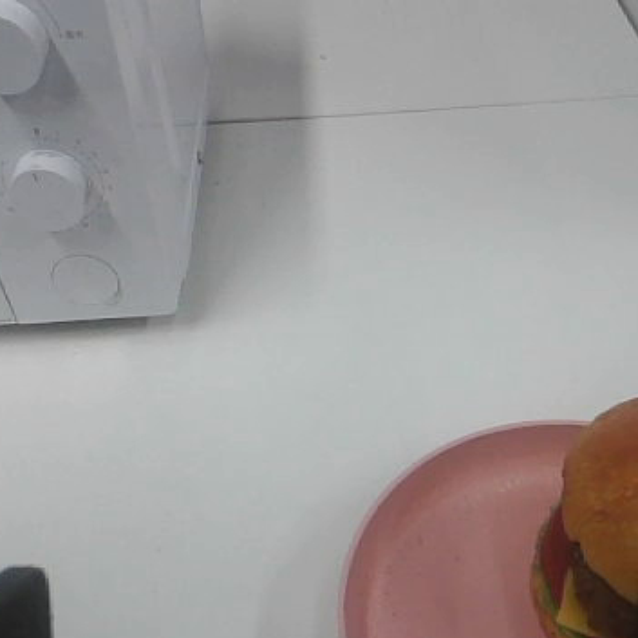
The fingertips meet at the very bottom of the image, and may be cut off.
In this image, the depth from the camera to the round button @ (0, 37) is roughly 15.1 inches.
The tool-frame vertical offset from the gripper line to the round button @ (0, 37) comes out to 3.1 inches up.
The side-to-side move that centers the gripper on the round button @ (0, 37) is 5.5 inches to the left.
